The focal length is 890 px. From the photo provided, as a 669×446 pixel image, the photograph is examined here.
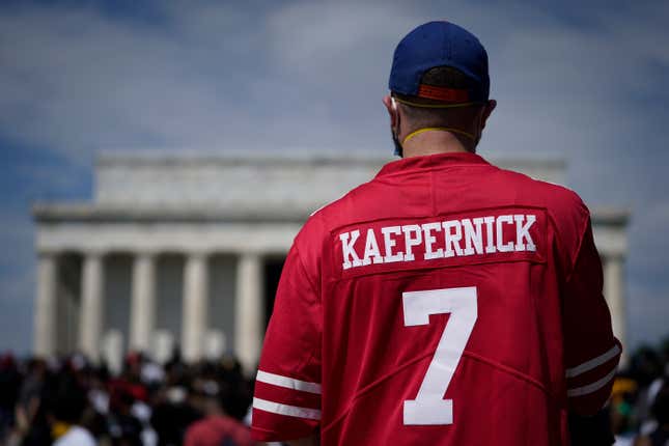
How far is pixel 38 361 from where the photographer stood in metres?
23.6

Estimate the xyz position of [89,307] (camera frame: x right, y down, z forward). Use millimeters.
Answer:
(-17956, 6201, 65625)

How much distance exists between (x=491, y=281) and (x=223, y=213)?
6195 centimetres

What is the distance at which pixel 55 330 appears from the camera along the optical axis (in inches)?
2596

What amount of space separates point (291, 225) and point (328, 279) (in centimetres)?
6161

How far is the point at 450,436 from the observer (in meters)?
3.28

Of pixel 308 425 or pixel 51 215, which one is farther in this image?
pixel 51 215

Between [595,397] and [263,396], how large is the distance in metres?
1.31

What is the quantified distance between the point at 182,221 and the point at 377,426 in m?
62.8

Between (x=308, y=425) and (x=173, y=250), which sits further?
(x=173, y=250)

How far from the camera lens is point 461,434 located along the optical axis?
327 cm

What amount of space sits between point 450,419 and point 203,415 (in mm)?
9895

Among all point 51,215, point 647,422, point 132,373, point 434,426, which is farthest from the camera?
point 51,215

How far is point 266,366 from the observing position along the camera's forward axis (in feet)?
11.5

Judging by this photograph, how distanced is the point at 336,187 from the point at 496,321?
62015mm

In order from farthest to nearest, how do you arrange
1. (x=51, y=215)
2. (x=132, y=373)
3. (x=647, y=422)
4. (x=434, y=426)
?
1. (x=51, y=215)
2. (x=132, y=373)
3. (x=647, y=422)
4. (x=434, y=426)

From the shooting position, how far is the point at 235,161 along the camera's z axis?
216 feet

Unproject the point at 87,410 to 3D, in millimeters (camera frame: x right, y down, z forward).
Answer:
(-3096, 2348, 11219)

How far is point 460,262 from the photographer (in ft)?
11.3

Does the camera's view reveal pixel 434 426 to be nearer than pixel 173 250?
Yes

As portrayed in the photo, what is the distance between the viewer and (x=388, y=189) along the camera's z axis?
3615 mm

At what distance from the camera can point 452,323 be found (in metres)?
3.38

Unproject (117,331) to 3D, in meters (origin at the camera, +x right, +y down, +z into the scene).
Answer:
(-16.49, 8.25, 68.06)
